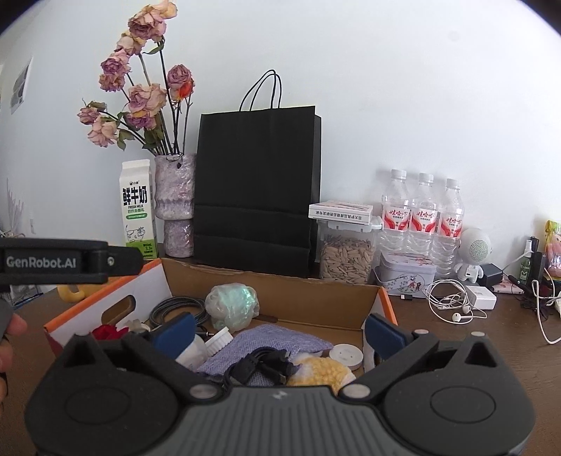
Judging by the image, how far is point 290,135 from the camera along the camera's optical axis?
1.421 ft

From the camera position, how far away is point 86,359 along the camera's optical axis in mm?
64

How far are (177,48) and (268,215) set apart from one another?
0.576 meters

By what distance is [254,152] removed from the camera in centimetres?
46.6

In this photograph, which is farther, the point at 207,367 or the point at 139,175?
the point at 139,175

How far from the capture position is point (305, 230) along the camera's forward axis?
471mm

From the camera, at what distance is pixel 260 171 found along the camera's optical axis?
47.1cm

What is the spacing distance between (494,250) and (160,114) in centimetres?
81.8

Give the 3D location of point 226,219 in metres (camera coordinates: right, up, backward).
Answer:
(-0.111, 0.070, -0.516)

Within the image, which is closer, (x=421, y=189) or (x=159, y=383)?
(x=159, y=383)

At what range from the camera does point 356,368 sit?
0.851 ft

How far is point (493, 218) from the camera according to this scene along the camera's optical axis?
45.6 centimetres

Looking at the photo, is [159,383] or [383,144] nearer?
[159,383]

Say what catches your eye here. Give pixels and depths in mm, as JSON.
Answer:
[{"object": "open cardboard box", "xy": [281, 284], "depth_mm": 337}]

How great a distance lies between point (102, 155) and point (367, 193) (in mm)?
841

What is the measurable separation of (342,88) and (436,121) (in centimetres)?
22.0

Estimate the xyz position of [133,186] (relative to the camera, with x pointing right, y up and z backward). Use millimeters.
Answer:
(-323, 147, -491)

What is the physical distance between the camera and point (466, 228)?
0.483 meters
